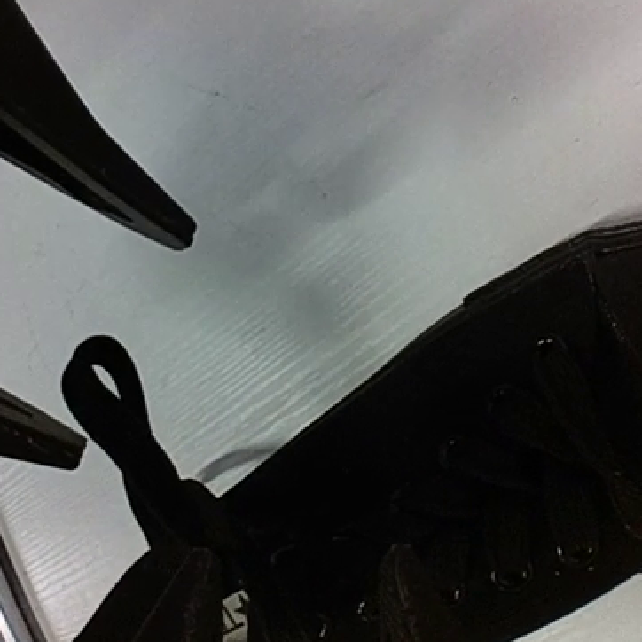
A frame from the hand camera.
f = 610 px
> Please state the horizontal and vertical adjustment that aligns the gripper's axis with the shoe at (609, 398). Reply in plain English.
To face the shoe at (609, 398) head-on, the hand should translate 6.7 cm right and 0.5 cm up.
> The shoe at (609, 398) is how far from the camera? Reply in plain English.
Seen from the camera, the shoe at (609, 398) lies at a depth of 12.4 cm.
